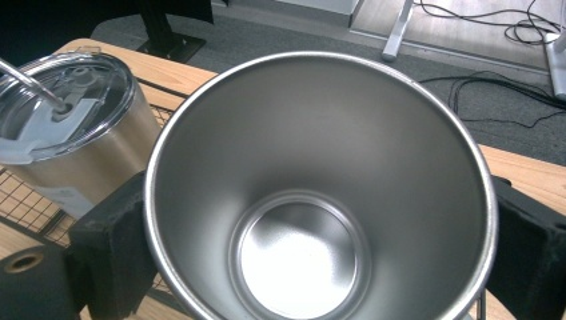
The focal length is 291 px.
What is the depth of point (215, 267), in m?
0.087
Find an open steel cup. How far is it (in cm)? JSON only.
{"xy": [320, 193], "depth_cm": 11.4}
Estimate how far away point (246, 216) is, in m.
0.109
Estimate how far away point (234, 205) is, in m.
0.100
